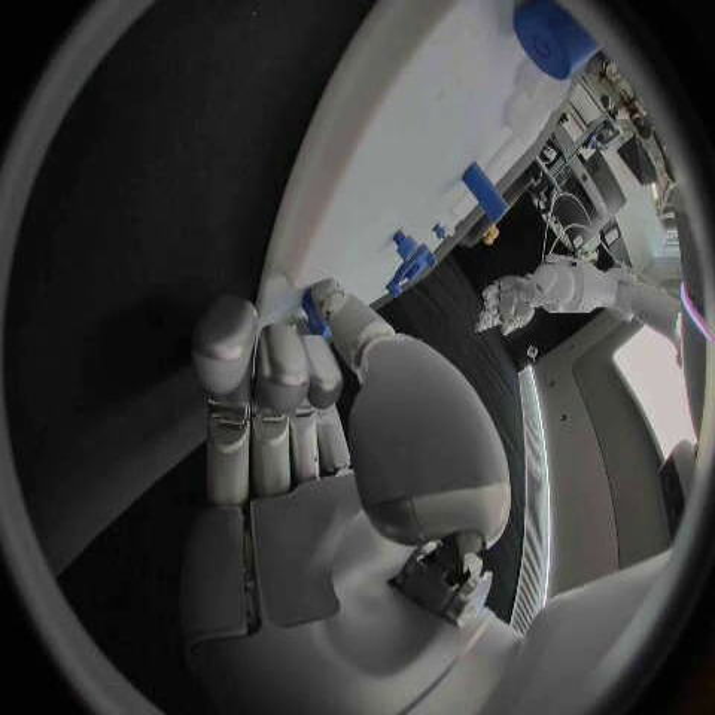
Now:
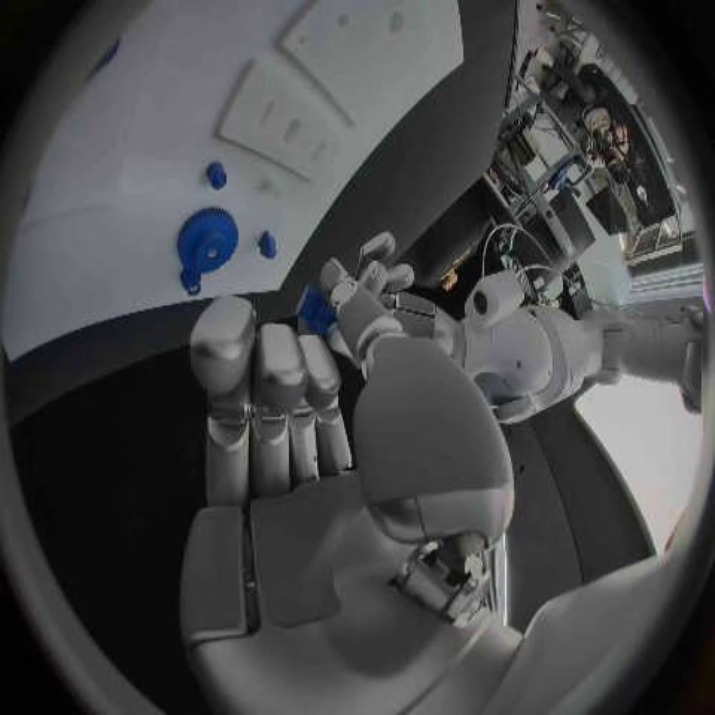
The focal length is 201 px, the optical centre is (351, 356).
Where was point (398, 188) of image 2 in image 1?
hidden
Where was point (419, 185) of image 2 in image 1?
hidden
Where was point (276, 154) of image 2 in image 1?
[450, 216]
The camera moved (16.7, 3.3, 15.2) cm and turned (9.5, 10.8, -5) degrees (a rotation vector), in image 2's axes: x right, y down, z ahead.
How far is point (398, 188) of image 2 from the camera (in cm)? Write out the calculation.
In image 1: hidden, so can't triangulate
Depth by eye ≈ 30.1 cm
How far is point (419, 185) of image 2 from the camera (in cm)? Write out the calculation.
In image 1: hidden, so can't triangulate
Depth by eye ≈ 32.4 cm
